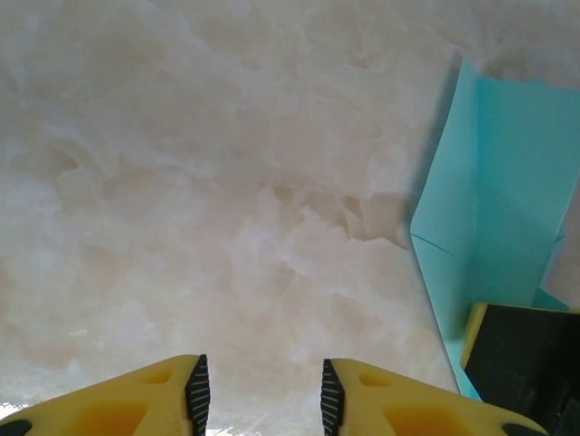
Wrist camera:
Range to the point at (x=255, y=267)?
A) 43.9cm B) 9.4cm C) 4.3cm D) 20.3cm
D
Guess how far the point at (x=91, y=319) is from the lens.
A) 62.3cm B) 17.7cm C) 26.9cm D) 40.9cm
B
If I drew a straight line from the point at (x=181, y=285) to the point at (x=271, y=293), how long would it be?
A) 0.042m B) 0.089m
A
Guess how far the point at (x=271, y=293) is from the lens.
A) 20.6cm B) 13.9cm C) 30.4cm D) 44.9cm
A
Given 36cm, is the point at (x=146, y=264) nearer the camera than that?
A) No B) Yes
B
